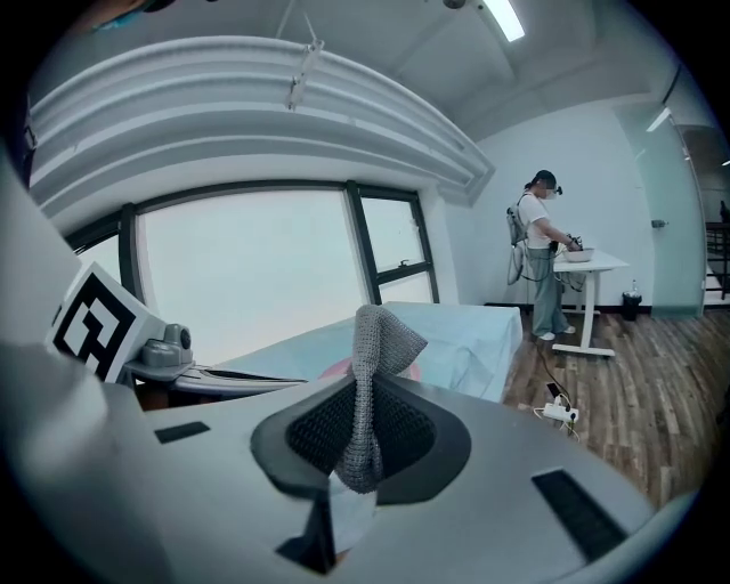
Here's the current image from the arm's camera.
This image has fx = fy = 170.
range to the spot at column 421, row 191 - 181 centimeters
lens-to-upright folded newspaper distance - Not visible
